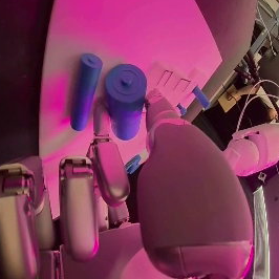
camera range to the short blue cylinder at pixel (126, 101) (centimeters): 11.1
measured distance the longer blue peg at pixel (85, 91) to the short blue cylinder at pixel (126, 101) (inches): 1.4
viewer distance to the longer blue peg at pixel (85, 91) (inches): 3.5
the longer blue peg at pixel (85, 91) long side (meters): 0.050
